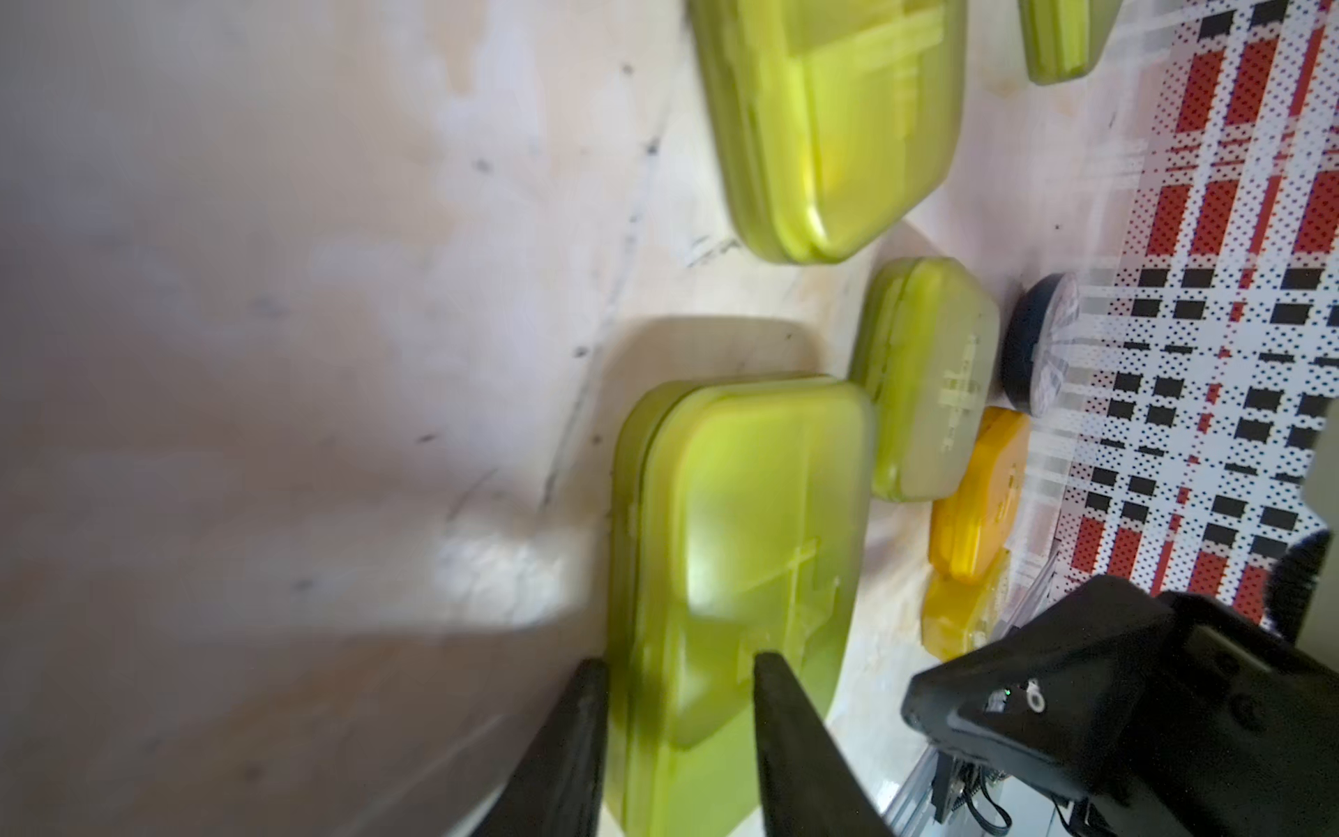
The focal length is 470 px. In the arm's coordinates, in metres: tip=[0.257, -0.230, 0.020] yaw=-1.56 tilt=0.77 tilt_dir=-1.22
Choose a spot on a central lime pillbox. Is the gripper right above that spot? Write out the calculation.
Central lime pillbox: pixel (740, 508)
Going straight down, the gripper lands at: (677, 679)
Error right in the image ≈ 0.009 m
Error up in the image ≈ 0.035 m
Image right, in the arm's axes = (cos(yaw), sin(yaw)) = (cos(-1.56), sin(-1.56)) = (0.011, -1.000)
Image up, in the arm's axes = (-sin(yaw), cos(yaw)) = (1.000, 0.011)
Move = error right × image right + error up × image up = 0.009 × (0.011, -1.000) + 0.035 × (1.000, 0.011) = (0.035, -0.009) m
New position = tip + move = (0.257, -0.230) + (0.035, -0.009) = (0.292, -0.239) m
Length of the move = √(0.035² + (-0.009)²) = 0.036 m
Lined up (within 0.02 m)? 0.036 ≥ 0.02, so no
